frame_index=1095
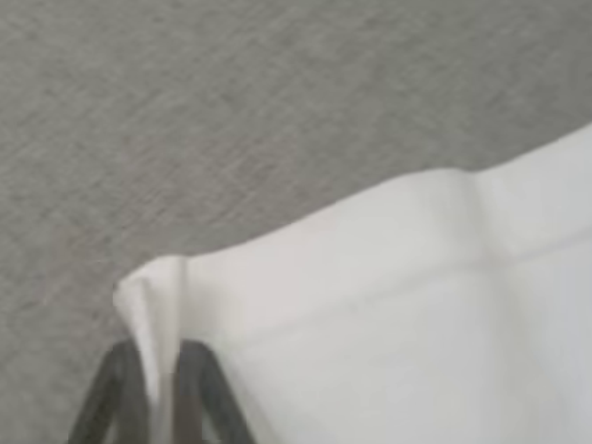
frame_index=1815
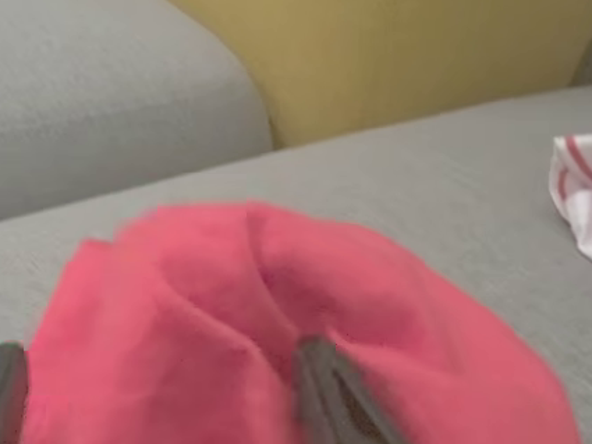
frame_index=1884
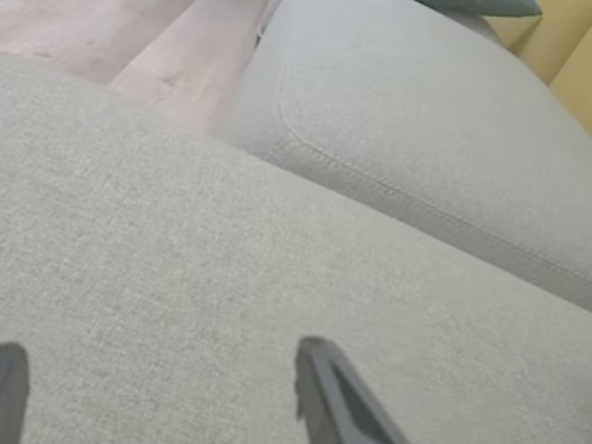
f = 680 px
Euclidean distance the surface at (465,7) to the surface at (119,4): 88.9 cm
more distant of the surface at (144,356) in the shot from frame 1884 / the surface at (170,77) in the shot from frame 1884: The surface at (170,77) in the shot from frame 1884
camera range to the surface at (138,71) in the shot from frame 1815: 50.9 cm
